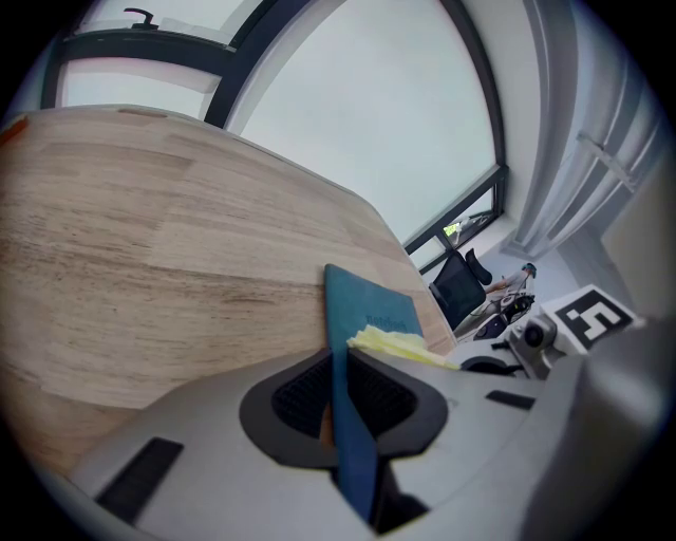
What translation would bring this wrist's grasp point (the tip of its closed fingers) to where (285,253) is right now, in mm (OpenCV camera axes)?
(-57, -70, 36)

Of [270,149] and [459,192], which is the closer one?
[270,149]

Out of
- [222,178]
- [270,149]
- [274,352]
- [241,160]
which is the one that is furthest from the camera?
[270,149]

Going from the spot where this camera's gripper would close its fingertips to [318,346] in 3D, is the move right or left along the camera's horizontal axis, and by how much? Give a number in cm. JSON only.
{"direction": "left", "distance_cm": 2.3}

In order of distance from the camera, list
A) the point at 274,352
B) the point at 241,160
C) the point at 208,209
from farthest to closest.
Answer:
the point at 241,160
the point at 208,209
the point at 274,352

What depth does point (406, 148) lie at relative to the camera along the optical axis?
0.71m

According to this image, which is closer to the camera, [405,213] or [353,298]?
[353,298]

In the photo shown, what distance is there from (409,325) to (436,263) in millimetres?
2236

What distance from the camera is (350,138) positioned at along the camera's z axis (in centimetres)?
62.1

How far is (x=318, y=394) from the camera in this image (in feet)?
0.28

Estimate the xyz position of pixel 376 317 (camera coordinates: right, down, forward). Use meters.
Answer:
(0.038, 0.046, 0.152)

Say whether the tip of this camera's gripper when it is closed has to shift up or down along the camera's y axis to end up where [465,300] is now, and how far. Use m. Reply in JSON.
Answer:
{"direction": "down", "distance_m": 0.187}

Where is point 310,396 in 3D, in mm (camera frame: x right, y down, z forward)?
(-16, 72, 76)

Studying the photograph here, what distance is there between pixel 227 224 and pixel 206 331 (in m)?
0.09

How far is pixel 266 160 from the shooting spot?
0.792ft

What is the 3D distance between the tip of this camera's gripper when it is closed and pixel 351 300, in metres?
0.04

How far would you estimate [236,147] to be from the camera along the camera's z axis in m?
0.20

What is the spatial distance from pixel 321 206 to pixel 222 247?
19.0 centimetres

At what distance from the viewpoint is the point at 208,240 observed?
100 millimetres

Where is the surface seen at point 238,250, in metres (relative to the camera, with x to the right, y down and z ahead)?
(-0.079, -0.016, 0.113)

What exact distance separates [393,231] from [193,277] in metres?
1.40

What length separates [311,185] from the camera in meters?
0.29

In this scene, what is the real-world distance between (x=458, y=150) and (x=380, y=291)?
1.26 metres

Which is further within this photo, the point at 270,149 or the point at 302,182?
the point at 270,149

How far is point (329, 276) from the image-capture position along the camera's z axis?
0.495 feet

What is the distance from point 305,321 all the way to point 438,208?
5.031ft

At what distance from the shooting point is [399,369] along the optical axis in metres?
0.07
